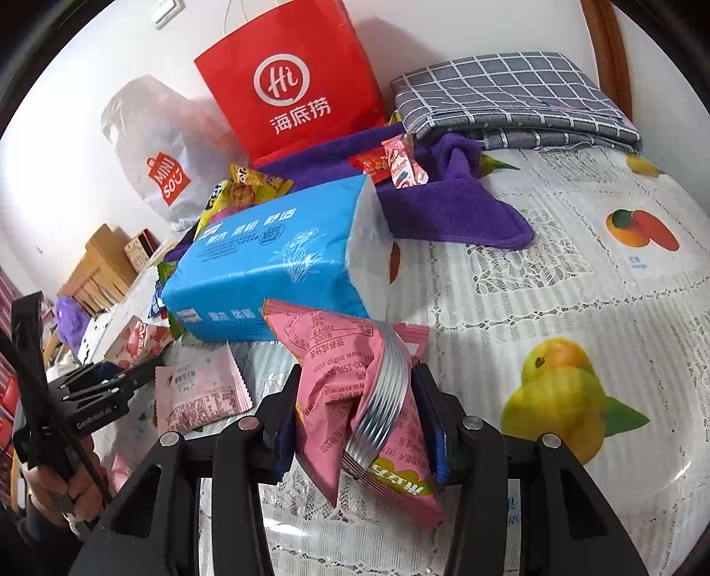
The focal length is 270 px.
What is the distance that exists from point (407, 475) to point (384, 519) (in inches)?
1.56

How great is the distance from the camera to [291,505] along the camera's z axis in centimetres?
9.7

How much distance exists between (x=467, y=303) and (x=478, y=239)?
0.166 ft

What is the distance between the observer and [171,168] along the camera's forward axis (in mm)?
356

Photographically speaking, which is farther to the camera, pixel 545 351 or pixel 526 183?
pixel 526 183

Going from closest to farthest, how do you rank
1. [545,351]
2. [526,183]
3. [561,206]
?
[545,351] < [561,206] < [526,183]

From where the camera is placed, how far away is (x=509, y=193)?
0.193 metres

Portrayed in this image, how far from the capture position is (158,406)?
0.145m

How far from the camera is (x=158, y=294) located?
26.3 centimetres

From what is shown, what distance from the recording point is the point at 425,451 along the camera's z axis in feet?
0.246

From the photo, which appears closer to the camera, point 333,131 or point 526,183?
point 526,183

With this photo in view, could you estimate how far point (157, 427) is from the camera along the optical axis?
0.150m

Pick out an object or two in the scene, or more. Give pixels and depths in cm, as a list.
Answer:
- folded grey checked cloth [510,102]: 22.5 cm
- crumpled pink snack packet [355,394]: 8.0 cm

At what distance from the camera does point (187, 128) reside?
1.025 feet

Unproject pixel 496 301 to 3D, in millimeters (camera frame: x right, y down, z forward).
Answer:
(74, 0, 137)

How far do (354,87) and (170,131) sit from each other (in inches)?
11.80

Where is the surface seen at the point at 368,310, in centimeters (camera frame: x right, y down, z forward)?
(0.4, 0.4, 13.5)

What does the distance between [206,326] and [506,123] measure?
0.338 m
